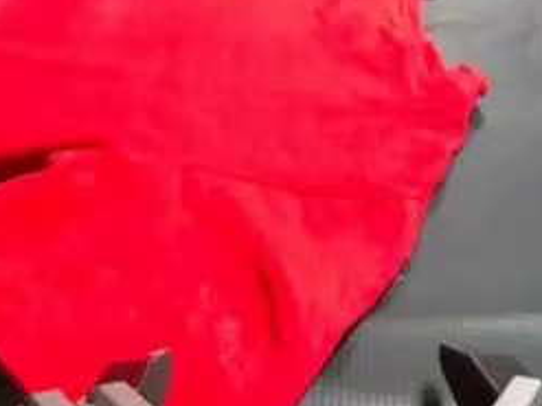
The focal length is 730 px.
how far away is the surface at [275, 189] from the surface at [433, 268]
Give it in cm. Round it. 7 centimeters
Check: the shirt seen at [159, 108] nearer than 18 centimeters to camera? no
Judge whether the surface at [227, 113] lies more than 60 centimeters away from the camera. no
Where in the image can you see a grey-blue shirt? no grey-blue shirt visible
